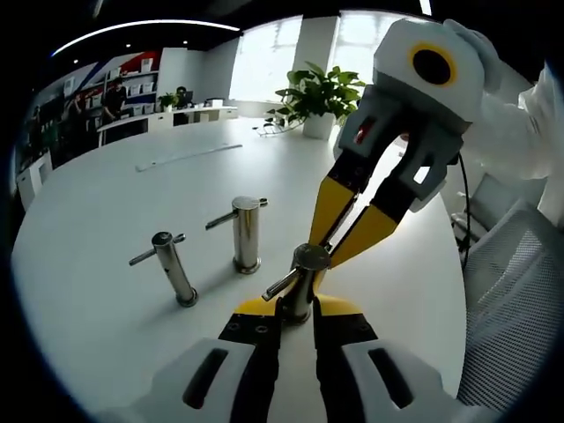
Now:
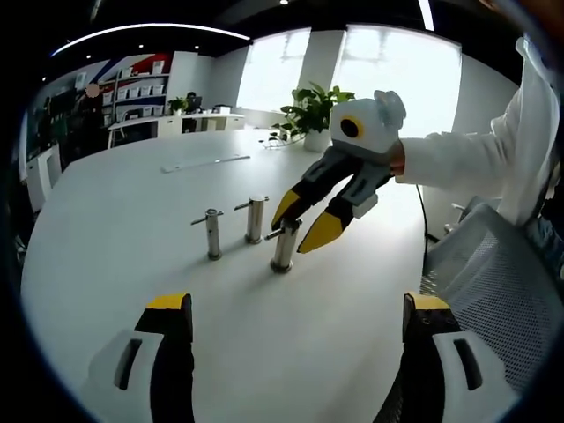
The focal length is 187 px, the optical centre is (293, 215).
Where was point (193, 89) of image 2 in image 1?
[183, 84]
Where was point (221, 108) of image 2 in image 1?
[213, 101]
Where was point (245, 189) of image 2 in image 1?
[237, 186]
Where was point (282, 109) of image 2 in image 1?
[277, 93]
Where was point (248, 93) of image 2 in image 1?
[240, 84]
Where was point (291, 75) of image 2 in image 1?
[283, 63]
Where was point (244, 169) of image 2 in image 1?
[236, 160]
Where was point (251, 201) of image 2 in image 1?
[236, 210]
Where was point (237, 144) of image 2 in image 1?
[228, 132]
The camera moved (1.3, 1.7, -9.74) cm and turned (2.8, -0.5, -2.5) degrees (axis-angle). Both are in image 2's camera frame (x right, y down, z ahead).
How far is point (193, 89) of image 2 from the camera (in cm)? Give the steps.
In image 1: (183, 84)
Lens distortion: too large to triangulate
Estimated depth: about 380.3 cm
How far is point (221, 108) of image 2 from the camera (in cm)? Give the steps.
In image 1: (213, 101)
Lens distortion: too large to triangulate
Estimated depth: about 318.8 cm
